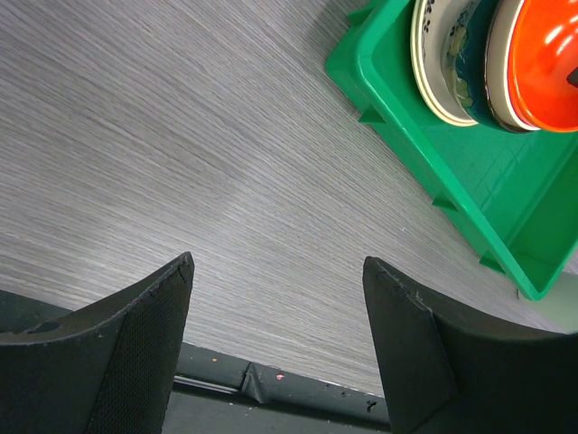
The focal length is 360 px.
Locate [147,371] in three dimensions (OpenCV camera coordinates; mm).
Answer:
(-40, 43, 99)

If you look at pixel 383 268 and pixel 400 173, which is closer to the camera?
pixel 383 268

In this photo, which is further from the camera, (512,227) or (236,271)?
(512,227)

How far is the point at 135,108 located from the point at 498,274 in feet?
1.501

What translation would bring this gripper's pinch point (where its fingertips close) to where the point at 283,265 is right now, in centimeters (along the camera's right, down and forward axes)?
(-0.2, 2.1, 14.8)

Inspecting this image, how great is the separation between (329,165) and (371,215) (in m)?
0.069

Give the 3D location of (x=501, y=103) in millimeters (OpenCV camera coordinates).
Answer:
(143, -78, 237)

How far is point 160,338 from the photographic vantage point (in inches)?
4.26

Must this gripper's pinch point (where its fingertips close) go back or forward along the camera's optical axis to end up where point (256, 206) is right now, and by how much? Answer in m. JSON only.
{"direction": "forward", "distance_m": 0.122}

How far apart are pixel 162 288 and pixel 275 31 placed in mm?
200

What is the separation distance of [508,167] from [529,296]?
0.144 metres

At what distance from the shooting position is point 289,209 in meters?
0.285

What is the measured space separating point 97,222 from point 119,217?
0.014 m

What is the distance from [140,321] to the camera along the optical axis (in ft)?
0.306

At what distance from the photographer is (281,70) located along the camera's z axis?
250 millimetres

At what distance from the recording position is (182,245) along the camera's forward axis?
9.98 inches

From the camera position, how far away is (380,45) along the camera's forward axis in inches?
10.83

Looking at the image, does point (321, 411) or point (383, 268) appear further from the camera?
point (321, 411)

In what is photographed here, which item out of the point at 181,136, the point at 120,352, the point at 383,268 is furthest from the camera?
the point at 181,136

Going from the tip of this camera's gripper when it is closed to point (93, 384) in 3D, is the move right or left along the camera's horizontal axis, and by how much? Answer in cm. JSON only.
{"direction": "left", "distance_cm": 3.6}

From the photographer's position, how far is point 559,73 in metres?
0.245

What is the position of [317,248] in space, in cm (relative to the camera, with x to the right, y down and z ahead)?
(2.4, 2.5, 30.9)

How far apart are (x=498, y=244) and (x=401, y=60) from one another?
0.185 m

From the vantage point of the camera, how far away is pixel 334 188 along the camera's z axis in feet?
0.982

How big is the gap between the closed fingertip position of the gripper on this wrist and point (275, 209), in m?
0.132

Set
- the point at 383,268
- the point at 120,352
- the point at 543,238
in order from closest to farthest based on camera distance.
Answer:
1. the point at 120,352
2. the point at 383,268
3. the point at 543,238

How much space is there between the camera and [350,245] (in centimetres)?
32.6
